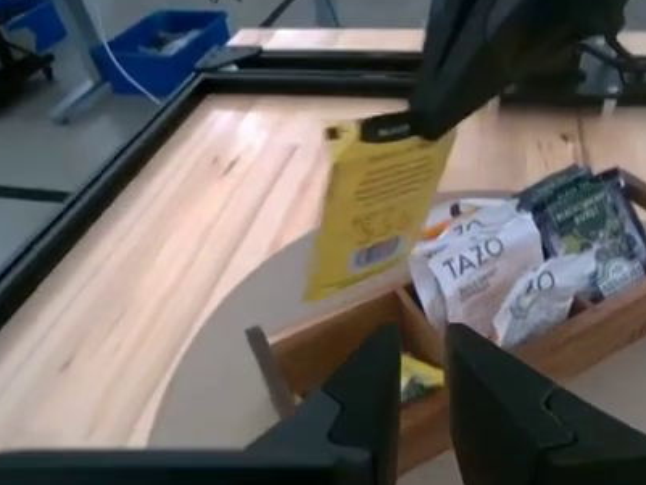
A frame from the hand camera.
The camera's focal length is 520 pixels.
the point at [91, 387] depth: 321 millimetres
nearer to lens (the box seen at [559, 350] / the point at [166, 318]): The box seen at [559, 350]
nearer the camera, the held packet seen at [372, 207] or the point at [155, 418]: The held packet seen at [372, 207]
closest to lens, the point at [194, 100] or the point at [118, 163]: The point at [118, 163]
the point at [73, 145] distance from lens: 2363 millimetres
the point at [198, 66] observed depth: 597 millimetres
